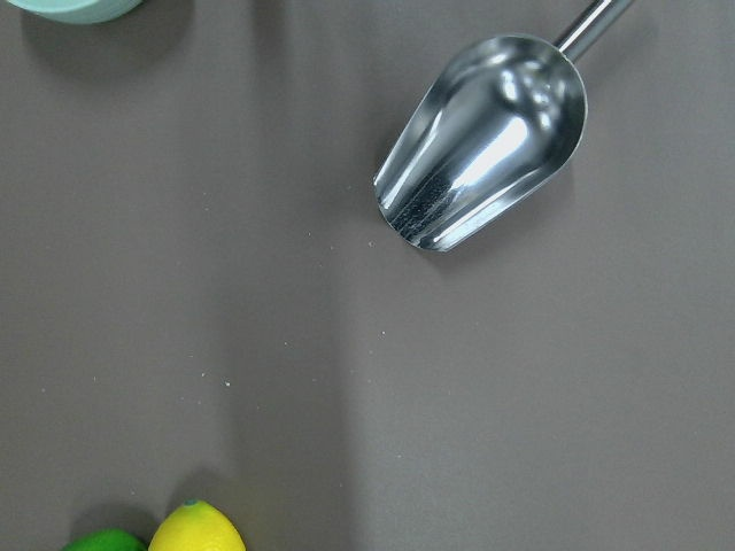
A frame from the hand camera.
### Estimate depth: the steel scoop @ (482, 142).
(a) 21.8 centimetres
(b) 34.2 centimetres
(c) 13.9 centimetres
b

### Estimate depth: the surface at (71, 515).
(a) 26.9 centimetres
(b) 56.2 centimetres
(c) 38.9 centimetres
c

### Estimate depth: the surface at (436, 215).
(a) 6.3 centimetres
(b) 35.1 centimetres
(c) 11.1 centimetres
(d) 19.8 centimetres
b

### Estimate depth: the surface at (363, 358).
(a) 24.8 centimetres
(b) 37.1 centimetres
b

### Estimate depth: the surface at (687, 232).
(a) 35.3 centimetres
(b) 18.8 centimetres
a

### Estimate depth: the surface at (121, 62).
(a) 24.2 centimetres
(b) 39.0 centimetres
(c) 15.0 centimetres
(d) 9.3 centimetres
b

